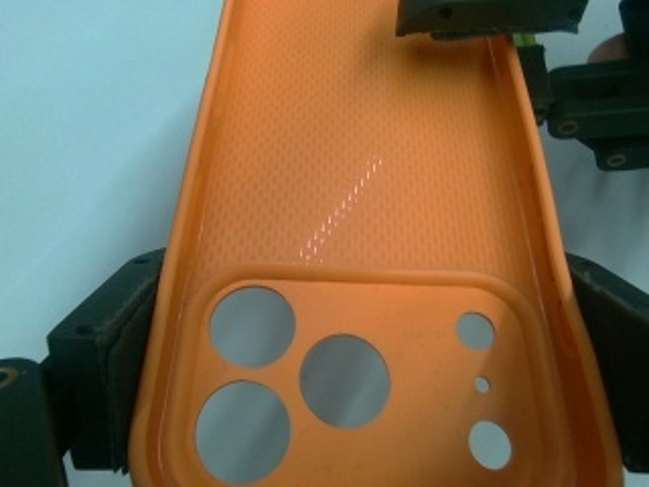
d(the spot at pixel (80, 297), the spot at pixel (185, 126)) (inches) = 3.4
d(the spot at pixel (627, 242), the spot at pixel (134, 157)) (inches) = 8.6
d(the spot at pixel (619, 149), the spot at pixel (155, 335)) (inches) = 5.7
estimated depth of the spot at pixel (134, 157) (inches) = 7.6
